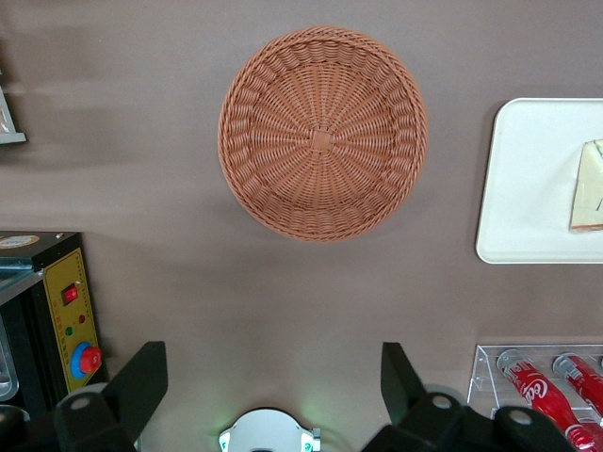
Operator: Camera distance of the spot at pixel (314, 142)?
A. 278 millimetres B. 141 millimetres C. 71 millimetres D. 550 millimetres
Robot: D. 550 millimetres
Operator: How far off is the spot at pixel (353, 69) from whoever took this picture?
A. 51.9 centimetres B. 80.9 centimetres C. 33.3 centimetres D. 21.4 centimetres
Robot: A. 51.9 centimetres
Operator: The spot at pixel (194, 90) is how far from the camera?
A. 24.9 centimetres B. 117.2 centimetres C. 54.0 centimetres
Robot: C. 54.0 centimetres
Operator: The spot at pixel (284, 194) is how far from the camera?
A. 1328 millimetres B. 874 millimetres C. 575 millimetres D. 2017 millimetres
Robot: C. 575 millimetres
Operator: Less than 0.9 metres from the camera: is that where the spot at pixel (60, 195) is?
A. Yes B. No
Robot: A. Yes
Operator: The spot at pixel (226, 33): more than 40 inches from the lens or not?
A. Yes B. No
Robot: B. No
